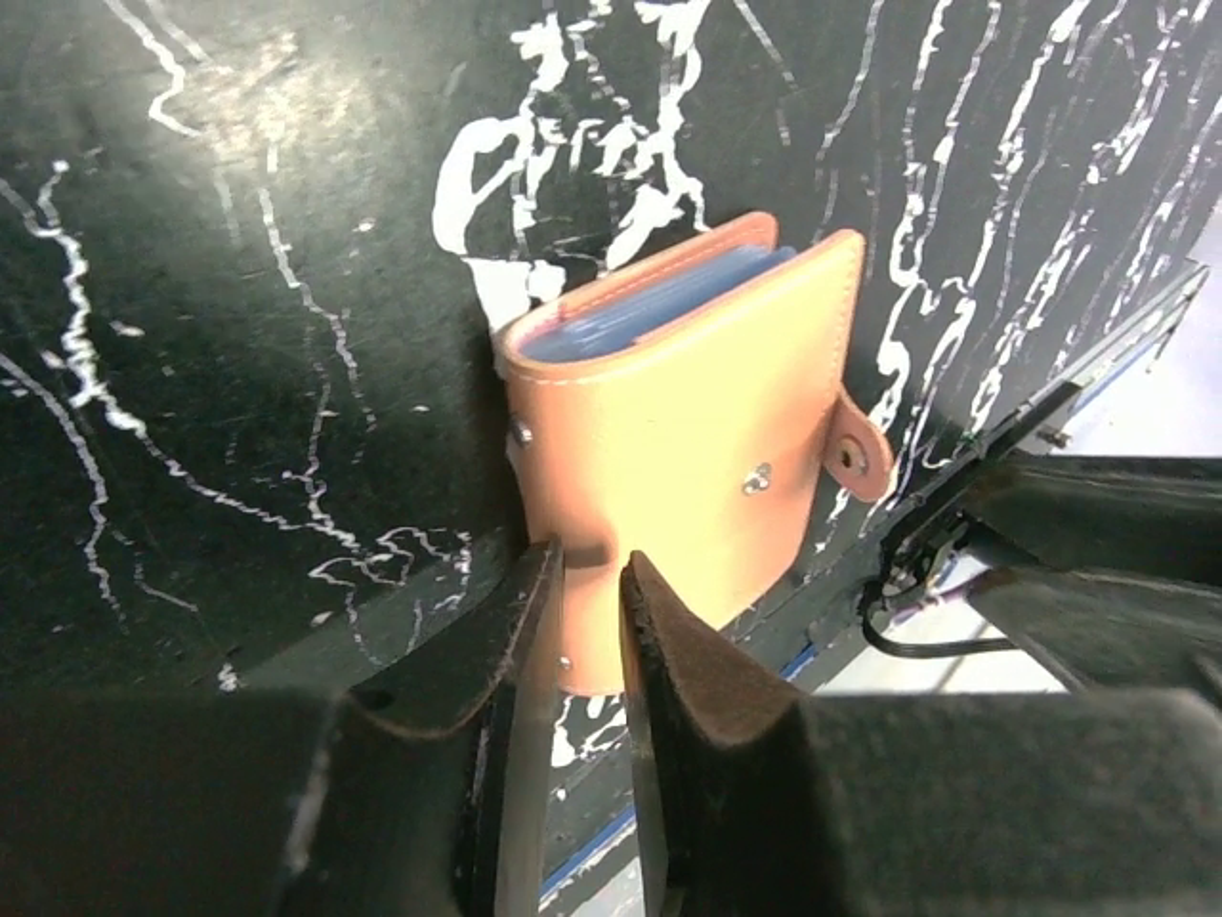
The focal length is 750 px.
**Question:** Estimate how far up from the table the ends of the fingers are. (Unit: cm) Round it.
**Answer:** 2

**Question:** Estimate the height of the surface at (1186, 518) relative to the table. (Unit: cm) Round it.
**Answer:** 9

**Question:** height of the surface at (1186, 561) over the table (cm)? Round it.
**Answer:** 10

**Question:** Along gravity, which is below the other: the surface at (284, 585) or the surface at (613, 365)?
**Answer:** surface at (284, 585)

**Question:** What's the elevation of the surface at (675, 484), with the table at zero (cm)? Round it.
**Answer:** 2

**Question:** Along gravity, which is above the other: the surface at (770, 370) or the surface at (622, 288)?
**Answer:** surface at (770, 370)

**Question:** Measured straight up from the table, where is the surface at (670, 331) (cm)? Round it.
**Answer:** 2

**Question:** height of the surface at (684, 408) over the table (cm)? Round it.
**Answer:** 2

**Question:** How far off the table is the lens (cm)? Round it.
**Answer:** 10

